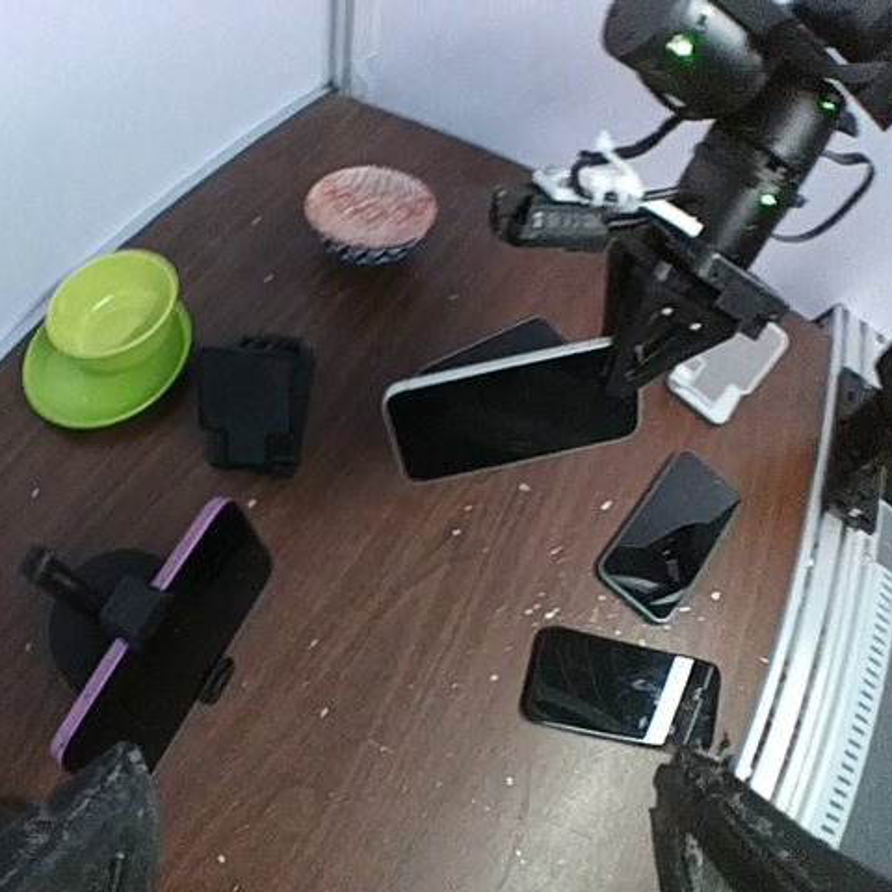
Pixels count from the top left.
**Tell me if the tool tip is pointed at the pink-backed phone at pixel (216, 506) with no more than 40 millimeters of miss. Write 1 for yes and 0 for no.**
0

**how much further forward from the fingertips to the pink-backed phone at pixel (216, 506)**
about 17.9 centimeters

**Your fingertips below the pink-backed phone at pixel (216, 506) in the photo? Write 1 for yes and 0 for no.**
1

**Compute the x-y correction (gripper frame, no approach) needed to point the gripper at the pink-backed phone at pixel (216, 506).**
8.6 centimeters left; 4.3 centimeters down

